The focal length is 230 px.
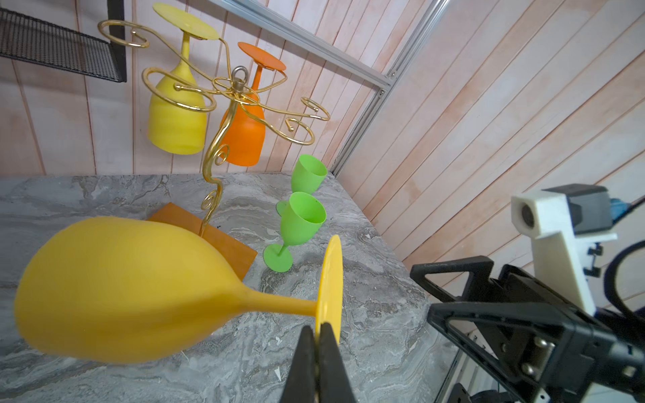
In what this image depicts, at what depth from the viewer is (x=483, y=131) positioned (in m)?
0.639

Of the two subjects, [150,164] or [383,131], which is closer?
[150,164]

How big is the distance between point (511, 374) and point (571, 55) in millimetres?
719

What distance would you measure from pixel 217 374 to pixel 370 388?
0.944 ft

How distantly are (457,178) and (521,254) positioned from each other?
250 millimetres

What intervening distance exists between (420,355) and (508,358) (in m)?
0.460

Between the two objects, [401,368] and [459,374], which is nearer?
[401,368]

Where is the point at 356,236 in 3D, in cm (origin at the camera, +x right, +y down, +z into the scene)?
(12.8, 9.4, 73.1)

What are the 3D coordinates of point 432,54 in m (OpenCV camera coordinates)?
(0.359, -0.441, 0.699)

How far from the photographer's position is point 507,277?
0.214m

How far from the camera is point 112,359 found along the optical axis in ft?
0.309

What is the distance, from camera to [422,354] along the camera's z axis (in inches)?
21.69

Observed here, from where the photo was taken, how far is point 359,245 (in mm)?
710

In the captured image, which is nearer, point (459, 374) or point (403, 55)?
point (459, 374)

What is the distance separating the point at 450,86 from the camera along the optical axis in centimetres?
67.8

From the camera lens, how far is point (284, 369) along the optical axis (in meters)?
0.389

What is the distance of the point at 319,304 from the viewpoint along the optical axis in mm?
89
